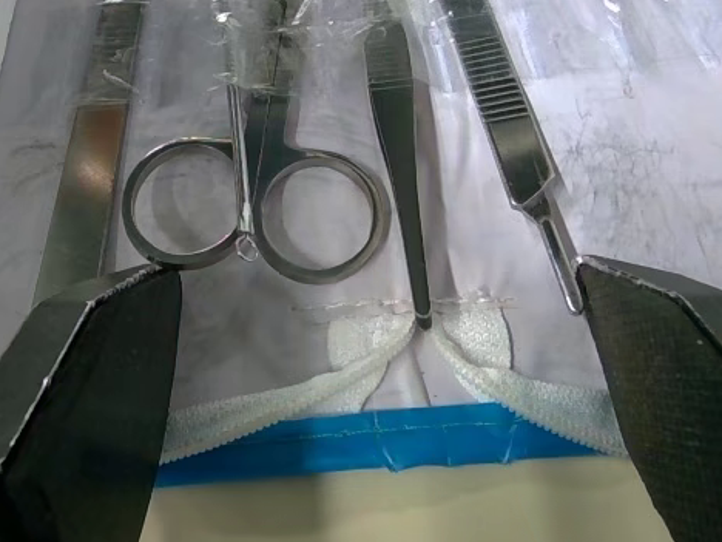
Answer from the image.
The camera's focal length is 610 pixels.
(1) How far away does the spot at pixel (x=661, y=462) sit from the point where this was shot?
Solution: 8.2 cm
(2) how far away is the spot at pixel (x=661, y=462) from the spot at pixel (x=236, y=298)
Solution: 6.8 cm
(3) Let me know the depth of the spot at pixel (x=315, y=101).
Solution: 12.6 cm
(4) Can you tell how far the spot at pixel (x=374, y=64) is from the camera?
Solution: 12.7 cm
